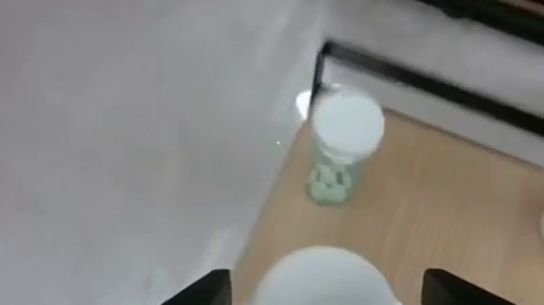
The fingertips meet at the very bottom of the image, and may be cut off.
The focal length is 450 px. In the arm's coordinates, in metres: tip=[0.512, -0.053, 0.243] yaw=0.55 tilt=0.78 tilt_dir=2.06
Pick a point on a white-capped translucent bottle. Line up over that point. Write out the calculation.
White-capped translucent bottle: at (348, 113)
Where the gripper would land: (334, 301)
Offset right in the image ≈ 0.010 m
Offset up in the image ≈ 0.075 m
Image right, in the arm's axes = (cos(yaw), sin(yaw)) = (cos(0.55), sin(0.55)) = (0.853, 0.523)
Image up, in the arm's axes = (-sin(yaw), cos(yaw)) = (-0.523, 0.853)
Move = offset right × image right + offset up × image up = 0.010 × (0.853, 0.523) + 0.075 × (-0.523, 0.853) = (-0.031, 0.069) m
Goal = tip + move = (0.512, -0.053) + (-0.031, 0.069) = (0.481, 0.016) m
Distance to move = √((-0.031)² + 0.069²) = 0.076 m
Lined up before moving (within 0.02 m)? 0.076 ≥ 0.02, so no
